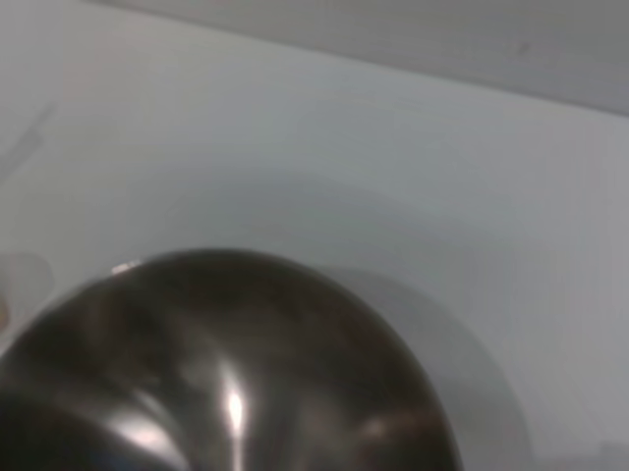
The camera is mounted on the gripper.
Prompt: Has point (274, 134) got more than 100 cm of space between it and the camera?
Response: No

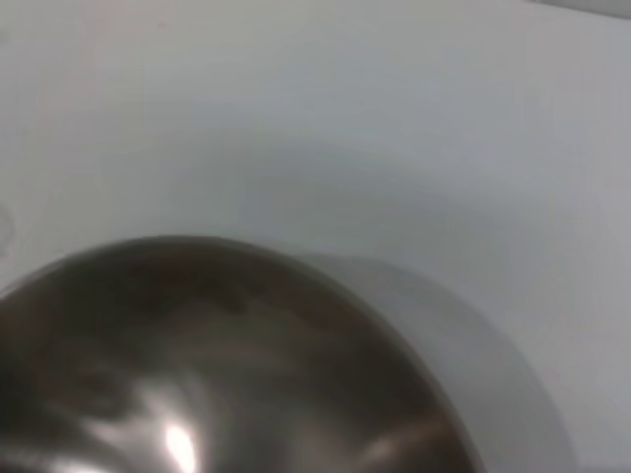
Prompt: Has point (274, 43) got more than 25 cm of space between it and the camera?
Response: Yes

